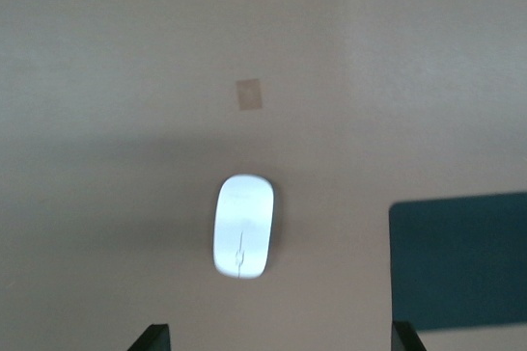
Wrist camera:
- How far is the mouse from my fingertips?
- about 239 mm
